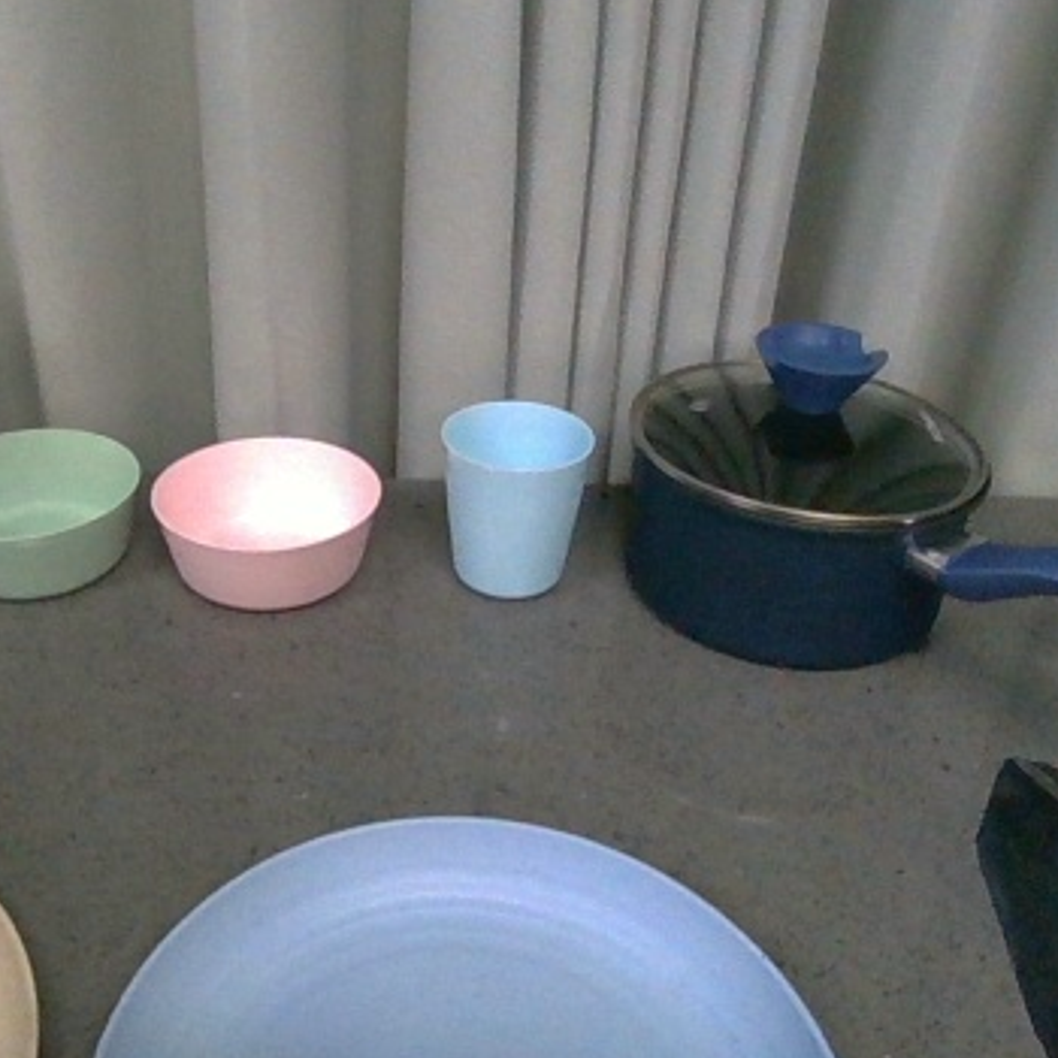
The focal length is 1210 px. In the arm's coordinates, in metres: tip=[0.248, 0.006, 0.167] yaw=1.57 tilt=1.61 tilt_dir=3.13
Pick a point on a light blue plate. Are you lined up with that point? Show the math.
Light blue plate: at (424, 1023)
Spot straight below the gripper: below the image
Gap right in the image ≈ 0.001 m
Gap up in the image ≈ 0.193 m
Image right, in the arm's axes = (cos(yaw), sin(yaw)) = (cos(1.57), sin(1.57)) = (0.001, 1.000)
Image up, in the arm's axes = (-sin(yaw), cos(yaw)) = (-1.000, 0.001)
Move = gap right * image right + gap up * image up = 0.001 * (0.001, 1.000) + 0.193 * (-1.000, 0.001) = (-0.193, 0.001) m
Target = tip + move = (0.248, 0.006) + (-0.193, 0.001) = (0.055, 0.007) m
Distance to move = sqrt((-0.193)^2 + 0.001^2) = 0.193 m
Lined up (within 0.02 m)? 0.193 >= 0.02, so no
